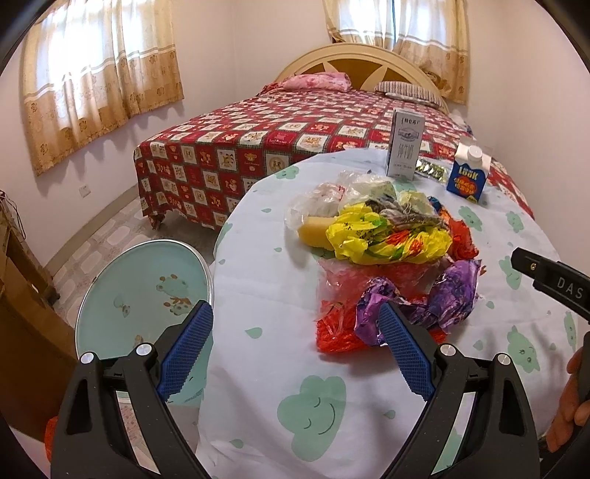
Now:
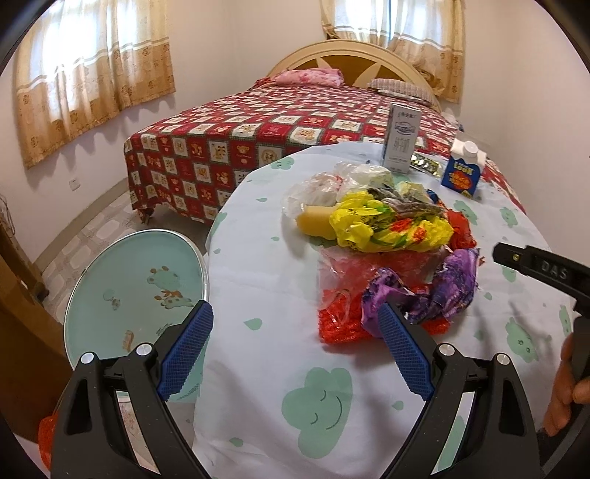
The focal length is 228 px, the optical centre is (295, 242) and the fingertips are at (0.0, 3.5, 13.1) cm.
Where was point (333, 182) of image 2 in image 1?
[335, 192]
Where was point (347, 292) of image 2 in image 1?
[340, 305]
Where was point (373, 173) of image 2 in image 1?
[374, 183]
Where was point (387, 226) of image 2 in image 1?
[383, 239]
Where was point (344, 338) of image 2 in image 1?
[339, 348]
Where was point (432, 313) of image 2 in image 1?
[427, 323]
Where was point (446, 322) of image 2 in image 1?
[443, 333]
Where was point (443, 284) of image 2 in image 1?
[440, 295]
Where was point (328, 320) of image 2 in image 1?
[324, 330]
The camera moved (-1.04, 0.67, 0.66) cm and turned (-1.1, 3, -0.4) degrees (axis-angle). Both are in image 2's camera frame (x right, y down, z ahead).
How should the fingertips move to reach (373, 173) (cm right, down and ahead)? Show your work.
In image 1: (374, 183)
Lens distortion: too large to triangulate
Depth ≈ 23.3 cm
Right of the camera ≈ 8.6 cm
Down from the camera ≈ -7.6 cm
From the fingertips = (right, down, depth) − fingertips = (8.6, -7.6, 23.3) − (0.0, 3.5, 13.1) = (8.6, -11.1, 10.2) cm
If I closed now, would that point be between the fingertips? no
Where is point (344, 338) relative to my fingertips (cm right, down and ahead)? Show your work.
In image 1: (339, 348)
Lens distortion: small
Corrected for the turn = (339, 348) rotated by (1.1, -3, 0.4) degrees = (326, 342)
Disparity in x = 326 − 344 = -18 px
Pixels from centre = 326 − 295 = 31 px
Depth = (focal length × move right − pixels from centre × move ahead) ÷ disparity = (228 × (-1.04) − 31 × 0.66) ÷ (-18) = (-237.12 − 20.46) ÷ (-18) = -257.58 ÷ (-18) = 14.3 cm
Right of the camera ≈ 3.4 cm
Down from the camera ≈ 6.6 cm
From the fingertips = (right, down, depth) − fingertips = (3.4, 6.6, 14.3) − (0.0, 3.5, 13.1) = (3.4, 3.1, 1.2) cm
If I closed now, would that point be between the fingertips? no
